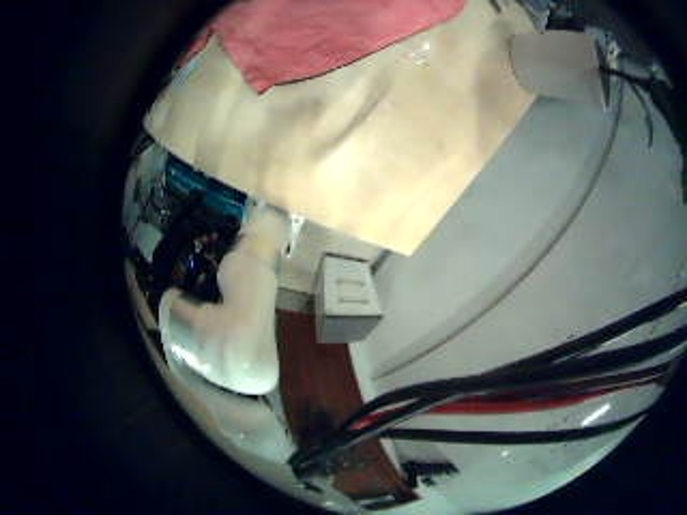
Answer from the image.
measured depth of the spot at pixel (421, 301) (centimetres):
92
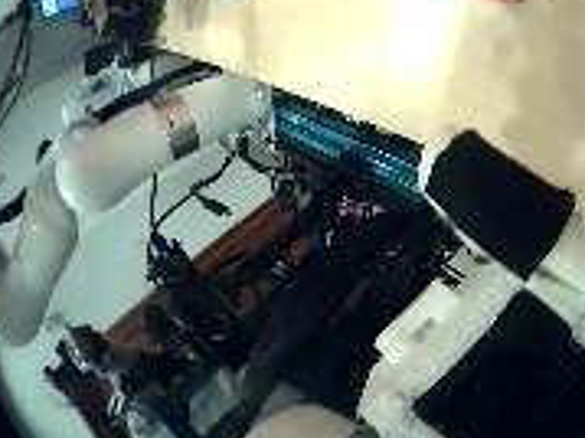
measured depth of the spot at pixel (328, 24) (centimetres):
17
